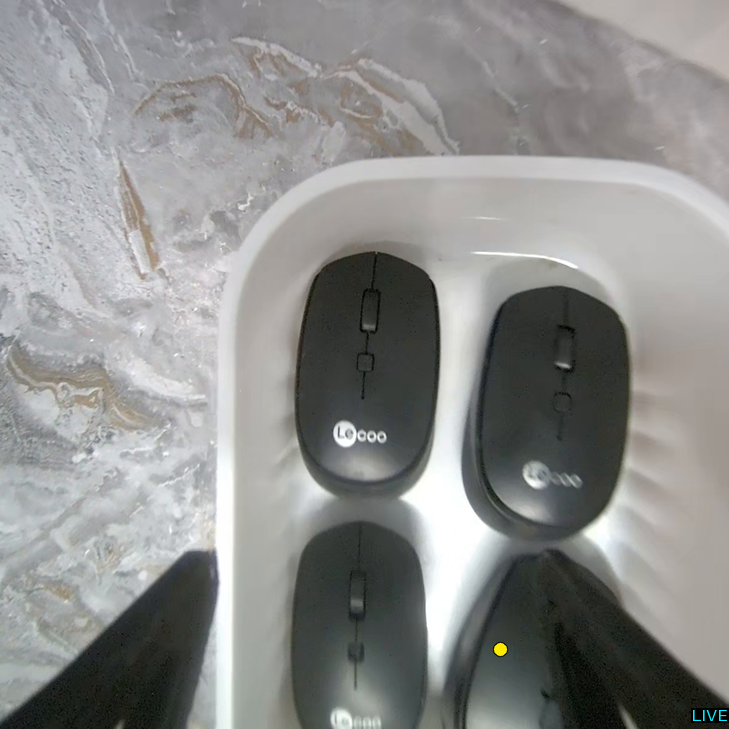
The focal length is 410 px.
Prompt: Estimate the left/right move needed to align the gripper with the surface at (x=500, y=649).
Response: 5.1 cm right

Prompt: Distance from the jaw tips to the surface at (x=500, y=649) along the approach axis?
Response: 3.5 cm

